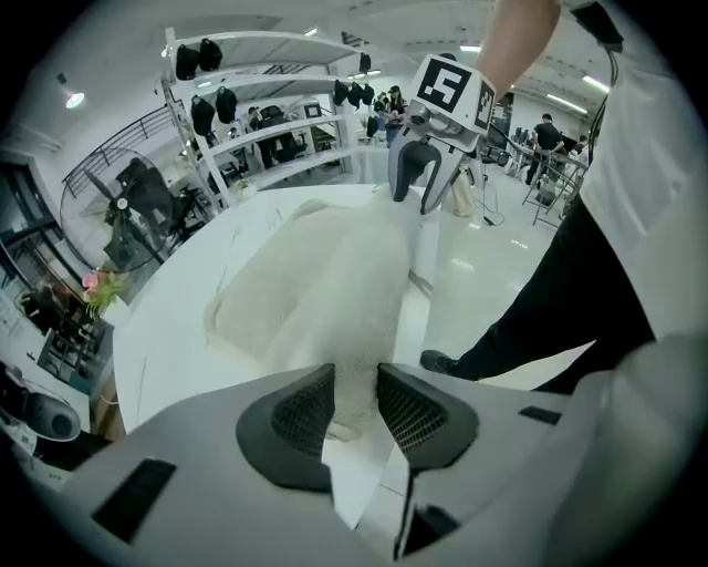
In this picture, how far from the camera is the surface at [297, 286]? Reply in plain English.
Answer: The surface at [297, 286] is at a depth of 20 cm.
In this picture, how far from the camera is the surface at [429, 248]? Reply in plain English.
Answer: The surface at [429, 248] is at a depth of 22 cm.
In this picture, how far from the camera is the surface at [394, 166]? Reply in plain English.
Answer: The surface at [394, 166] is at a depth of 22 cm.
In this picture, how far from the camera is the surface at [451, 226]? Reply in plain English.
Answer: The surface at [451, 226] is at a depth of 151 cm.
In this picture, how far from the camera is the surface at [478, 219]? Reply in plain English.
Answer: The surface at [478, 219] is at a depth of 154 cm.
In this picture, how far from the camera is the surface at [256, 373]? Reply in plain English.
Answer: The surface at [256, 373] is at a depth of 14 cm.
